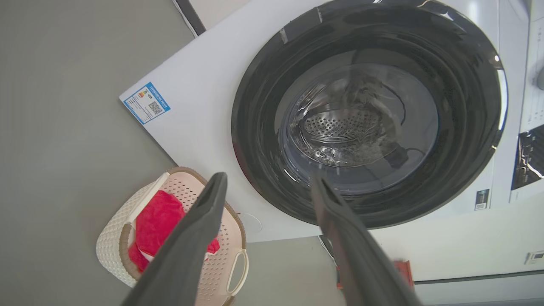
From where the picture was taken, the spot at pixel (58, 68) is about 44.5 centimetres away.
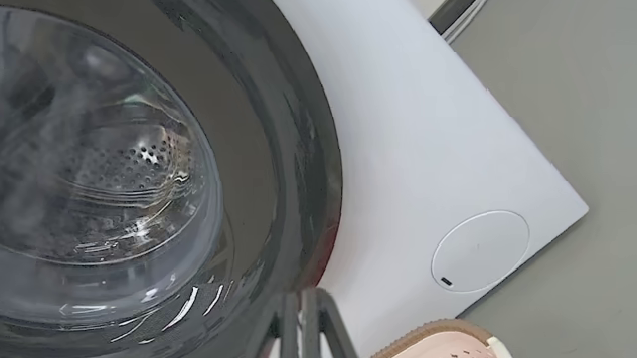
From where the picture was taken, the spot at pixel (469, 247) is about 53.3 centimetres away.
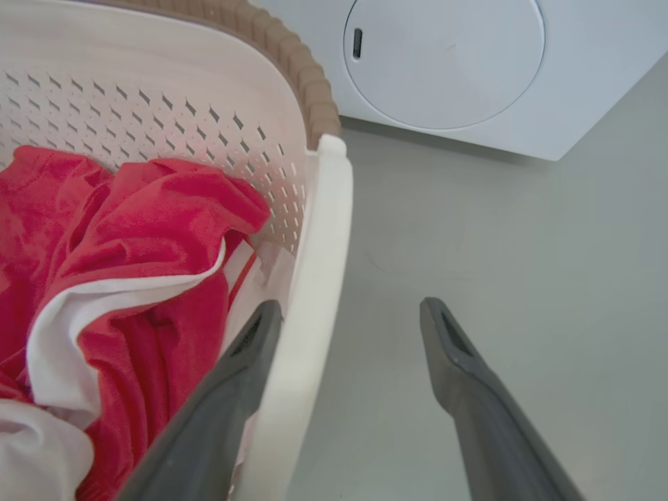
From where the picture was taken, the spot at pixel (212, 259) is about 13.8 centimetres away.
